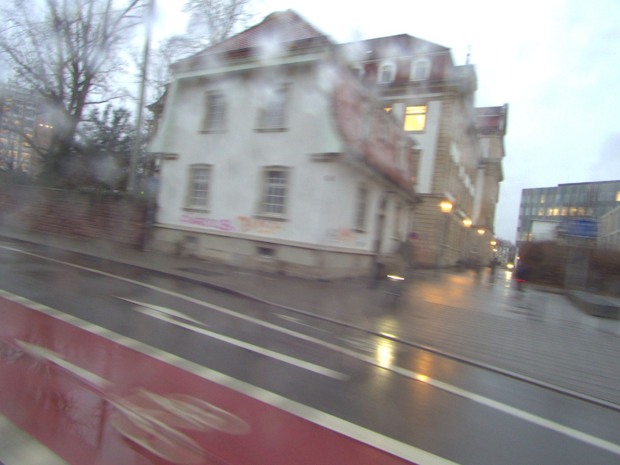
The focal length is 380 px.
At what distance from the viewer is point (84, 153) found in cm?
2221

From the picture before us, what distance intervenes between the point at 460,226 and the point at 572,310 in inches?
1285

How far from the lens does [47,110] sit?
24.3m

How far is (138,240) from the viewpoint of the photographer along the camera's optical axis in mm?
16696

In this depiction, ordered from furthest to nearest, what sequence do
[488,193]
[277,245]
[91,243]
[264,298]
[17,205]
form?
1. [488,193]
2. [17,205]
3. [91,243]
4. [277,245]
5. [264,298]

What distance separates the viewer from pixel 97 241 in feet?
58.7

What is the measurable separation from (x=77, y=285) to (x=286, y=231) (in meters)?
7.53

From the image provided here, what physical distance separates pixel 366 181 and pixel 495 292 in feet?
28.7

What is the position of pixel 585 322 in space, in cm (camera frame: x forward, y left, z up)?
(1181, -831, -261)

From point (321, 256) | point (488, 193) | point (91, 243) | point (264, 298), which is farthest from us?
point (488, 193)

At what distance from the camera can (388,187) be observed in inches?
743

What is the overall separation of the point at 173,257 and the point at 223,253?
218 cm

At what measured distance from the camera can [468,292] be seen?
16.7m

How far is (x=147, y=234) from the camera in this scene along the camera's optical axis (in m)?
17.0

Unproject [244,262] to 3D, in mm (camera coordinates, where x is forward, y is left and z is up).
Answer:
(14766, 2540, -1117)

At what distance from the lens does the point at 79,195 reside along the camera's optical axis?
1889 centimetres

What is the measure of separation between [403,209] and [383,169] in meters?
4.99

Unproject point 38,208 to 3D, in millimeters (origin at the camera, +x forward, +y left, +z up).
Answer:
(20553, 14977, 1274)

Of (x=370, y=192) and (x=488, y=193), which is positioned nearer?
(x=370, y=192)

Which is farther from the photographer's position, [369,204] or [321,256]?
[369,204]

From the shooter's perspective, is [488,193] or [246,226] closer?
[246,226]

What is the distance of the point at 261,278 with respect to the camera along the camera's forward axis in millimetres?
12144

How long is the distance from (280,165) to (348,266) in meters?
4.66
